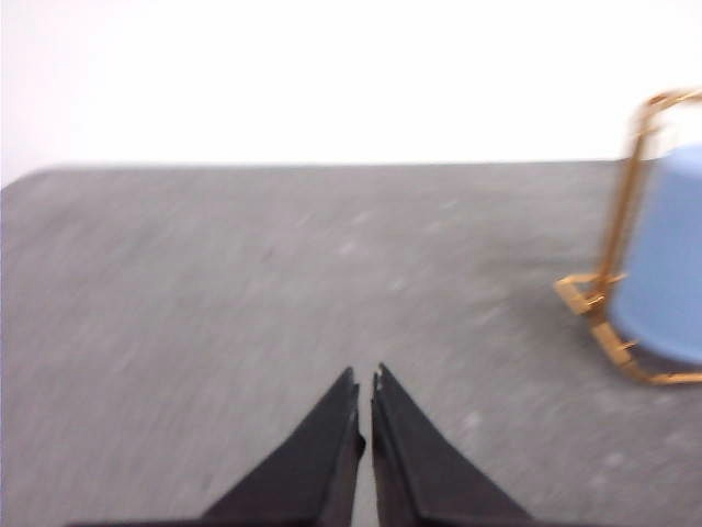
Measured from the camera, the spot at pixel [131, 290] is 42.0 centimetres away.
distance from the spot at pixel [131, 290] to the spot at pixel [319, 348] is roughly 18.0 centimetres
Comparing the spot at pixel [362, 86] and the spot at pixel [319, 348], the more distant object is the spot at pixel [362, 86].
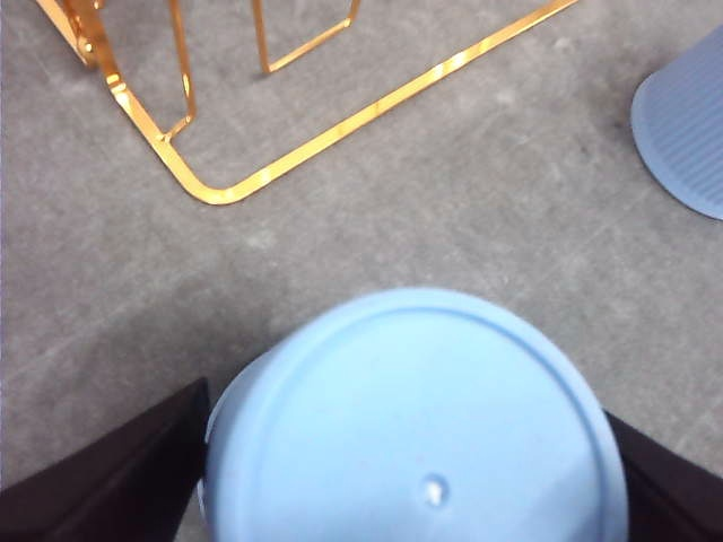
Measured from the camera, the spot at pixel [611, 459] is 8.1 centimetres away.
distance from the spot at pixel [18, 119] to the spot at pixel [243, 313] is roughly 10.9 centimetres
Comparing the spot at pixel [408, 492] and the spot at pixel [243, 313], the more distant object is the spot at pixel [243, 313].
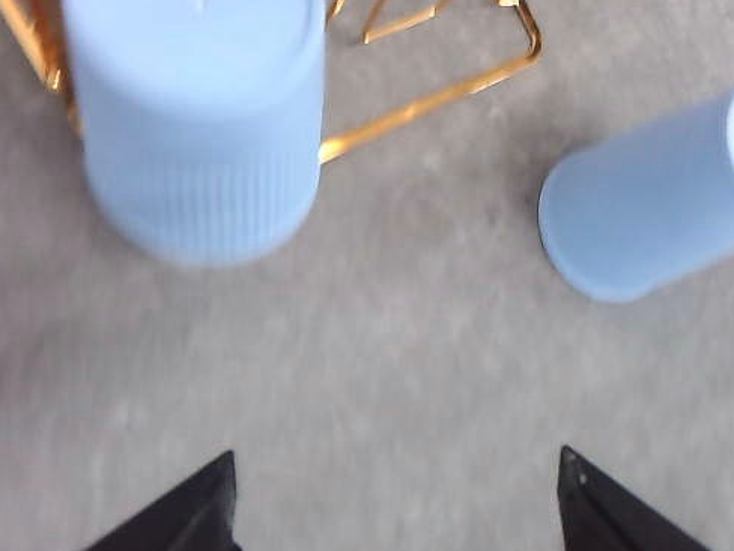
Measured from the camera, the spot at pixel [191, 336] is 28.9 centimetres away.
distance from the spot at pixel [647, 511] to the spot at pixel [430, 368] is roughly 21.8 centimetres
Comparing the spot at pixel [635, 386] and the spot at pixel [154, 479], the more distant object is the spot at pixel [635, 386].
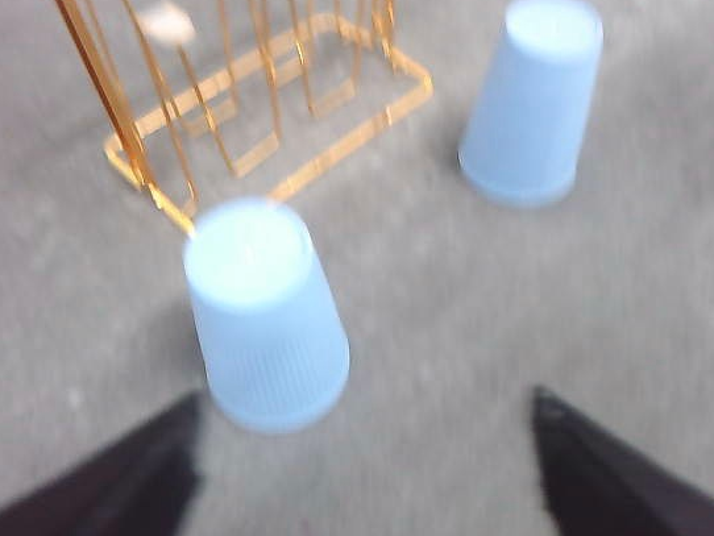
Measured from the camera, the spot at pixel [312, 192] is 42.9 centimetres away.
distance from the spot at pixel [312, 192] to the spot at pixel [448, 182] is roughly 9.8 centimetres
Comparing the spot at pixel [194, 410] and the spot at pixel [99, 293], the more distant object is the spot at pixel [99, 293].
